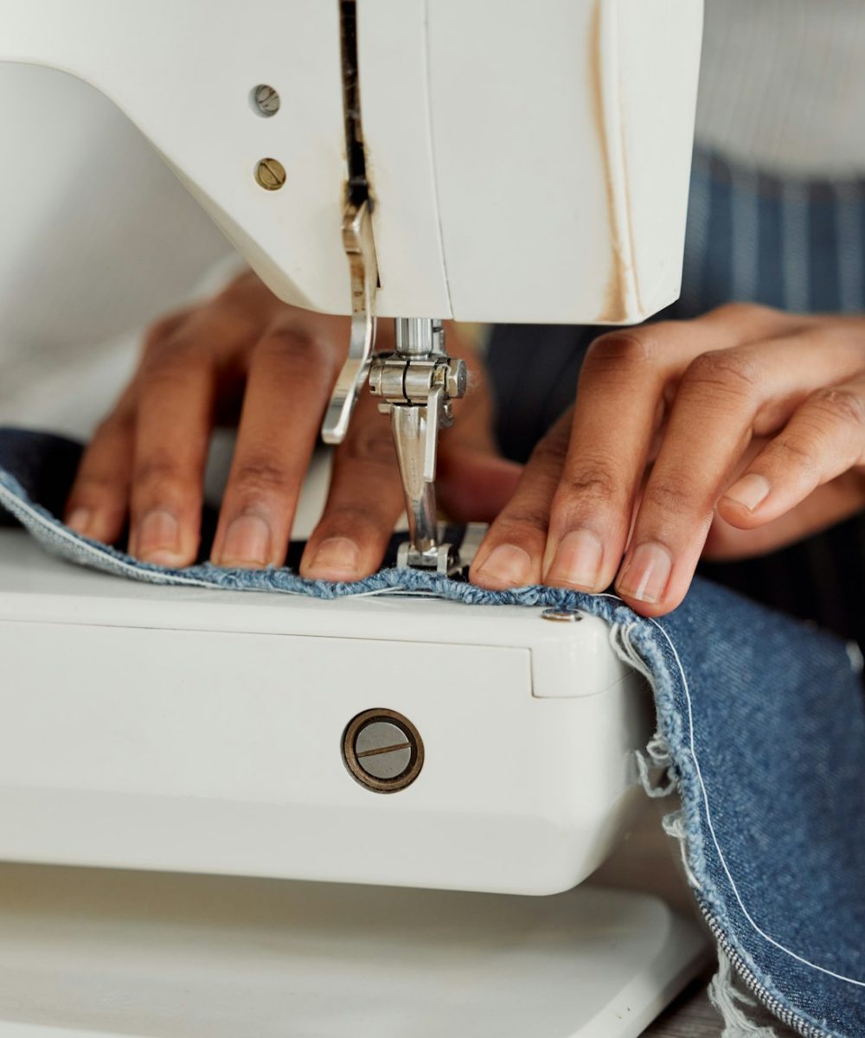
the screw head @ (382, 751), width
Give it in cm. Digits only. 1.9
How far is the screw head @ (382, 751) away from the presser foot @ (445, 554)? Give it in cm. Digits only. 5.4
Checking: how far is the screw head @ (382, 751) from my camera right now? Give it in cm. Digits only. 43.6
I'd like the distance from the camera to the presser foot @ (445, 554). Give it in cm. Digits only. 46.7
